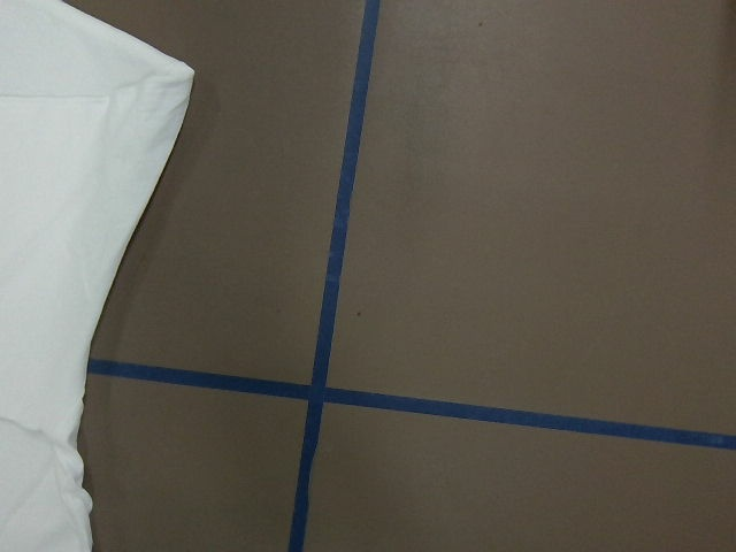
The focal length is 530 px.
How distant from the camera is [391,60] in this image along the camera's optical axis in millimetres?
364

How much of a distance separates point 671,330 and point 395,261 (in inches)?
7.85

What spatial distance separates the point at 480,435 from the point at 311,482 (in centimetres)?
11.9

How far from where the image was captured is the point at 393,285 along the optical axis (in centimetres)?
36.3

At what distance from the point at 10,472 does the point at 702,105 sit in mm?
533

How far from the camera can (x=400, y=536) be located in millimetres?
361

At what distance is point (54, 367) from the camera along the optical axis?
350 mm

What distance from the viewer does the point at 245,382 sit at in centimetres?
35.7

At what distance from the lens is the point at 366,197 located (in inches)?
14.28

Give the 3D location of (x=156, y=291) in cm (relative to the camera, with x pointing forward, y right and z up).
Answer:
(35.6, -14.2, -1.1)

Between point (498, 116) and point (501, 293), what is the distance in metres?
0.12

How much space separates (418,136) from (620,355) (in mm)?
207

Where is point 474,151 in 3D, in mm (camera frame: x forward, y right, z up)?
(366, 72, 85)

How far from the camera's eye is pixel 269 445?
358 millimetres

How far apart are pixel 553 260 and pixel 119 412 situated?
1.022 feet

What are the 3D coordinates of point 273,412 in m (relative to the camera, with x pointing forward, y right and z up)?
(0.358, -0.065, -0.093)

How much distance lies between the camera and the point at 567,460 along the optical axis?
14.46 inches

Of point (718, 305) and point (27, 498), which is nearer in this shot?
point (27, 498)

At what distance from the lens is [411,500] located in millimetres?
362
